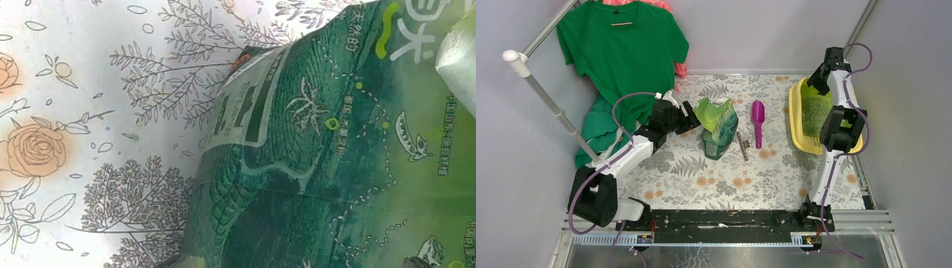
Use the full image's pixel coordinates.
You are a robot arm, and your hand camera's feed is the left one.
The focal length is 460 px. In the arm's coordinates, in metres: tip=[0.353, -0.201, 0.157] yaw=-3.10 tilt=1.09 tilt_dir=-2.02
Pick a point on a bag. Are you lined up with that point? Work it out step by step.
Bag: pixel (351, 157)
Spot straight below the gripper: (124, 241)
Offset right in the picture ≈ 0.053 m
Offset up in the picture ≈ 0.041 m
Picture right, in the arm's axes = (cos(yaw), sin(yaw)) = (cos(-3.10), sin(-3.10)) = (-0.999, -0.042)
Picture up, in the arm's axes = (-sin(yaw), cos(yaw)) = (0.042, -0.999)
Move = offset right × picture right + offset up × picture up = 0.053 × (-0.999, -0.042) + 0.041 × (0.042, -0.999) = (-0.051, -0.043) m
Target = tip + move = (0.353, -0.201) + (-0.051, -0.043) = (0.302, -0.244) m
Length of the move = √((-0.051)² + (-0.043)²) = 0.067 m
Lined up (within 0.02 m)? 0.067 ≥ 0.02, so no
